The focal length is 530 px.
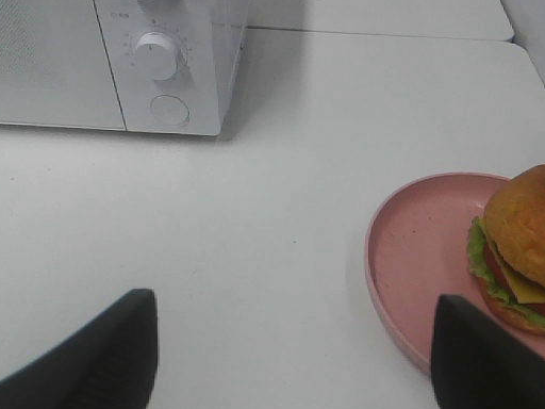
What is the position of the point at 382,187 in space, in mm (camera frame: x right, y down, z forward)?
(101, -15, 483)

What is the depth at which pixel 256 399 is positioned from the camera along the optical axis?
36.0cm

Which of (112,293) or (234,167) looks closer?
(112,293)

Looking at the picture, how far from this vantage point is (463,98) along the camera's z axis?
566mm

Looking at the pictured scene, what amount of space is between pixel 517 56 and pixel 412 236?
31.7cm

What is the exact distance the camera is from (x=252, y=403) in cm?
35.8

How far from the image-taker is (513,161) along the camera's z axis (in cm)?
49.7

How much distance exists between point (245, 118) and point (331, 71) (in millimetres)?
125

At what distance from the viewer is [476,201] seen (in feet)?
1.508

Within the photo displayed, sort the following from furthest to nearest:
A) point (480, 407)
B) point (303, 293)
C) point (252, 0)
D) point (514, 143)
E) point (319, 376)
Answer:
point (252, 0)
point (514, 143)
point (303, 293)
point (319, 376)
point (480, 407)

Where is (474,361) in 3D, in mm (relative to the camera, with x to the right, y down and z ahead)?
(41, 32, 107)

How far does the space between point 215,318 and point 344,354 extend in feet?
0.323

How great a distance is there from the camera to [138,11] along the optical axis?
16.82 inches

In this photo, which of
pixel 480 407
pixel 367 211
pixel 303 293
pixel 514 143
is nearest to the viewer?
pixel 480 407

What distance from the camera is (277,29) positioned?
2.227 ft

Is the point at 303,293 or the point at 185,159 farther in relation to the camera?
the point at 185,159

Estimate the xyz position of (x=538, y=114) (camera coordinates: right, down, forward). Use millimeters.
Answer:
(276, -93, 542)

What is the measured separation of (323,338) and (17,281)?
9.68 inches

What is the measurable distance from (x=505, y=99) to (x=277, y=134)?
0.249m

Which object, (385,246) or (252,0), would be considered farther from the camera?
(252,0)

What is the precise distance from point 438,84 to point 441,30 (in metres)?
0.116

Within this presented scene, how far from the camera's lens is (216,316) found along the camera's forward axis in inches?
15.90

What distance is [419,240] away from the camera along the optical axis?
43.7 centimetres
